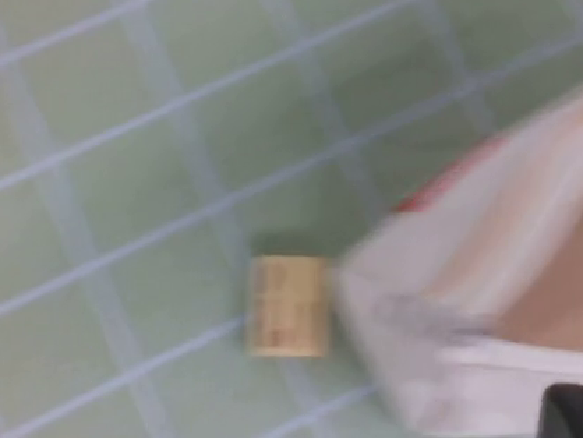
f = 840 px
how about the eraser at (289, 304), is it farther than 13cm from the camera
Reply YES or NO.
YES.
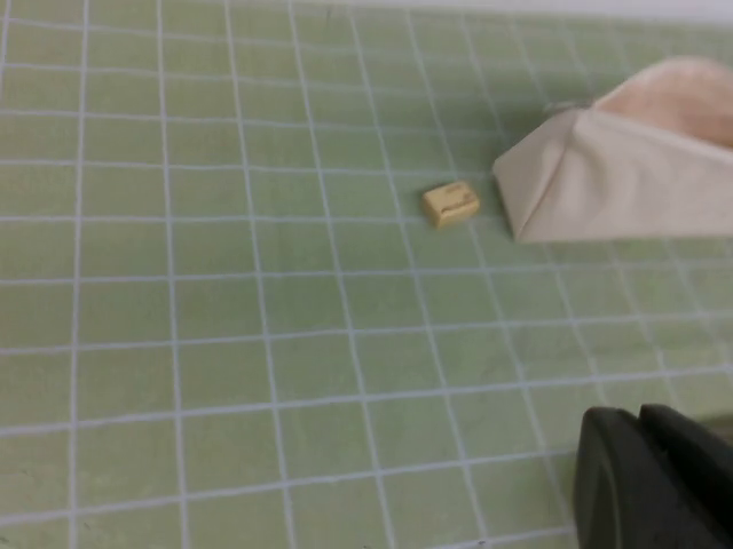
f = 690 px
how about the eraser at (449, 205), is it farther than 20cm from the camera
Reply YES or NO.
YES.
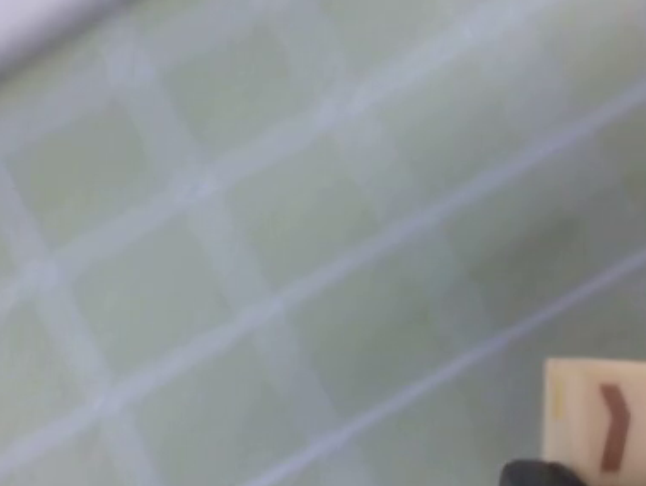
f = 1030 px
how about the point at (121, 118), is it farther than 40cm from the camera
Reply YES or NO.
NO.
